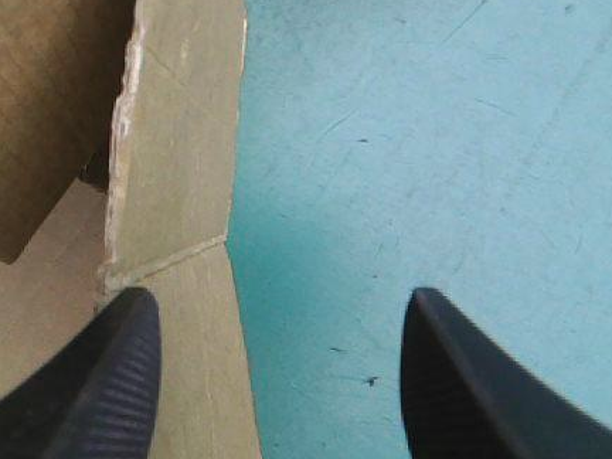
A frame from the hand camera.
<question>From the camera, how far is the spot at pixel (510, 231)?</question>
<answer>31.0 centimetres</answer>
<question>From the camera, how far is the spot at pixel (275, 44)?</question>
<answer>30.0 centimetres</answer>
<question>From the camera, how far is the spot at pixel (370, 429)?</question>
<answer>30.8 centimetres</answer>
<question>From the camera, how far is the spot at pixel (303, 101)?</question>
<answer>30.1 centimetres</answer>
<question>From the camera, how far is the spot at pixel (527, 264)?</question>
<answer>31.1 centimetres</answer>
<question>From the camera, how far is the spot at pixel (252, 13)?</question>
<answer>29.9 centimetres</answer>
